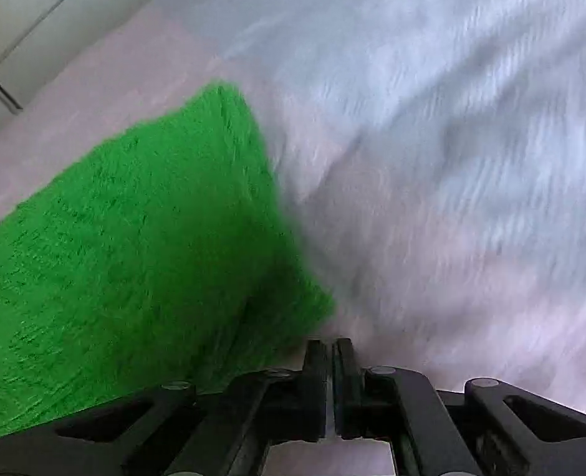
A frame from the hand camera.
- How far is the point at (x=312, y=67) beyond the point at (x=353, y=176) as seen from the camera? (Unit: cm)
- 8.5 centimetres
- How far away from the viewer does the point at (x=499, y=185) sit? (Unit: cm)
- 14.7 centimetres
- Work out how far the point at (x=237, y=40) is from the camera's viewpoint. (Unit: cm)
- 44.9 centimetres
- Need depth of the point at (x=279, y=165) from the camera. (Unit: cm)
- 23.6 centimetres
- how far away is the point at (x=576, y=271) from the camera in this shot
(Unit: cm)
- 11.5 centimetres
- How far away does the point at (x=279, y=159) sit from the point where this was shot? (Unit: cm)
- 24.0 centimetres
